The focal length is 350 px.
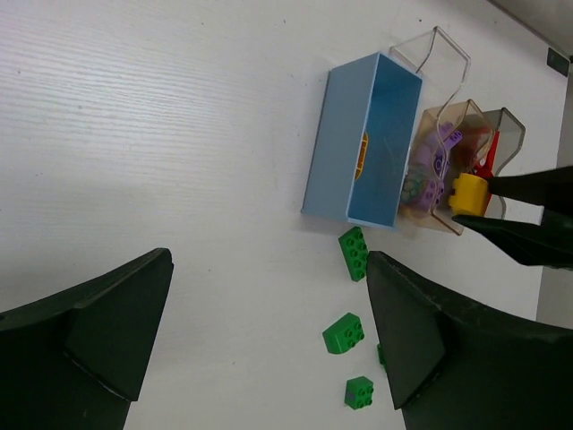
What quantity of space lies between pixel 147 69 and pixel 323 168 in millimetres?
191

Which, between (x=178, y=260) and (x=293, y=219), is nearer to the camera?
(x=178, y=260)

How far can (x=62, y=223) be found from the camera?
269 millimetres

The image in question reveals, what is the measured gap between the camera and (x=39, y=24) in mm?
248

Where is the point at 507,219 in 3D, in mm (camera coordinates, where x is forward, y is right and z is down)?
(666, 435, 1)

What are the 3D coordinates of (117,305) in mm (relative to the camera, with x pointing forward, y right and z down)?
(103, -48, 26)

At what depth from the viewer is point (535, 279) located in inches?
30.25

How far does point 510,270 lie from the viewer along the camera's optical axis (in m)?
0.696

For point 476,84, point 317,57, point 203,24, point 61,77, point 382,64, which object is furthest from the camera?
point 476,84

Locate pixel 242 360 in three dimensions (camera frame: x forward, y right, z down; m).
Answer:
(0.374, -0.040, 0.151)

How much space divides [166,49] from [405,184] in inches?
13.41

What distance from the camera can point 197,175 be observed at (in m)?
0.324

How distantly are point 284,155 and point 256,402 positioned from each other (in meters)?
0.274

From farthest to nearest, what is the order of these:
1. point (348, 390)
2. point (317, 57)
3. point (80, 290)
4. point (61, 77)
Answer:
point (348, 390), point (317, 57), point (61, 77), point (80, 290)

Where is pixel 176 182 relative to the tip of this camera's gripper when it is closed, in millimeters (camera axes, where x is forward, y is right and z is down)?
(165, -87, -49)

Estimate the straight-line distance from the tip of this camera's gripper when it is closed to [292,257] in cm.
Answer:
24.7

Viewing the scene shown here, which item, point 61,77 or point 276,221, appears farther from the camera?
point 276,221

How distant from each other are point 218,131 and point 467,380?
301 mm

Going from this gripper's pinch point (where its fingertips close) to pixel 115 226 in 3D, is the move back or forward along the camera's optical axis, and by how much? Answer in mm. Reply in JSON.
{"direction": "forward", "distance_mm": 141}

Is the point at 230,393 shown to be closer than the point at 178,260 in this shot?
No

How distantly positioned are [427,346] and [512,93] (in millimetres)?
706

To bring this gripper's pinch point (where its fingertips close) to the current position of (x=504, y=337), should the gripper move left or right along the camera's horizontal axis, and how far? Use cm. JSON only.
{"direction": "right", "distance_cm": 4.3}

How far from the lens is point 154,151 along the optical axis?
30.1cm

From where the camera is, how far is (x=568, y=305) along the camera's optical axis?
818 mm

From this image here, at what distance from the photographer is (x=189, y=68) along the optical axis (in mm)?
309

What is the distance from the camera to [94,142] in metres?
0.275

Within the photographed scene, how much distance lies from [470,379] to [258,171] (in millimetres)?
308
